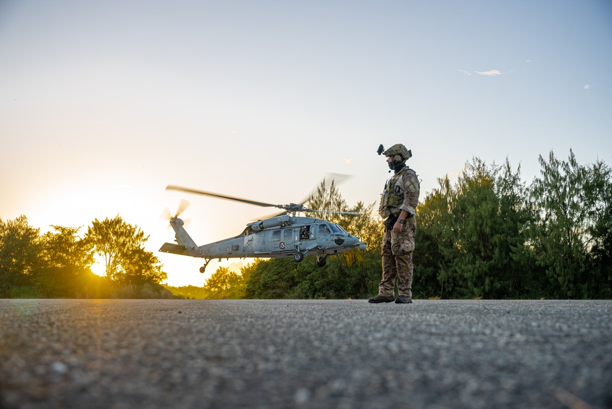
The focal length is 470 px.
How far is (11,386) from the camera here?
1590mm

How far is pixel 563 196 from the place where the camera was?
23078mm

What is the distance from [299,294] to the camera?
30.5 m

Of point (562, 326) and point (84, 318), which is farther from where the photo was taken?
point (84, 318)

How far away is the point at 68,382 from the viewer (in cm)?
166

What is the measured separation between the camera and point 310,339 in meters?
2.69

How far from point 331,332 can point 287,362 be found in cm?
104

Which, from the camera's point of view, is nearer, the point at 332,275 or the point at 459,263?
the point at 459,263

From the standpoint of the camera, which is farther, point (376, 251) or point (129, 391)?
point (376, 251)

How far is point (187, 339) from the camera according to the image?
2.66 metres

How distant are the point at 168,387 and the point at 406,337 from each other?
1.54 m

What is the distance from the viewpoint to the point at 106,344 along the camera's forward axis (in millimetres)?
2479

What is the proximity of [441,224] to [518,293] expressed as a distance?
17.4 feet

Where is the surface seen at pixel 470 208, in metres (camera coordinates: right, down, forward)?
(8.67, 0.21, 24.59)

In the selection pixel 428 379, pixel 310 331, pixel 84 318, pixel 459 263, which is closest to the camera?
pixel 428 379

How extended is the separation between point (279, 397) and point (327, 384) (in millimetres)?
219

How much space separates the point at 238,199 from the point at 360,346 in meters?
16.2

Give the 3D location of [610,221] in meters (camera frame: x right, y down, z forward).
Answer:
(14.33, 0.79, 22.03)

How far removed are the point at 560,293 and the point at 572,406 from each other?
23.8 m

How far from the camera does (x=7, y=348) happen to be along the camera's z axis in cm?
236

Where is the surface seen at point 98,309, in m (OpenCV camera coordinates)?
(-2.45, 1.24, 5.53)

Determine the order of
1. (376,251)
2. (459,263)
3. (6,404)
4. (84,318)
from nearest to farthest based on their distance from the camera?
(6,404)
(84,318)
(459,263)
(376,251)

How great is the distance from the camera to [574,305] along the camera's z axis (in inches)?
242
